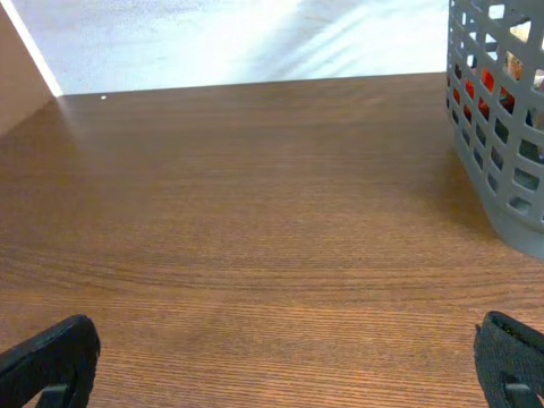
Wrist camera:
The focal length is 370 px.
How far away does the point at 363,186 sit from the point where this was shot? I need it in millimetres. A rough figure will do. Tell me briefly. Close to 366 mm.
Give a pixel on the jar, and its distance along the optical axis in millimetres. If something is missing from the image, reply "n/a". n/a
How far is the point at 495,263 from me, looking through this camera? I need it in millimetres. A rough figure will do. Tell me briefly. Approximately 269 mm.
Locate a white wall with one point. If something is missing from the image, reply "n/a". 241,40
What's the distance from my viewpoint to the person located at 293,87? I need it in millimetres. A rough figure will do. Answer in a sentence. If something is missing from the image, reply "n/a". n/a
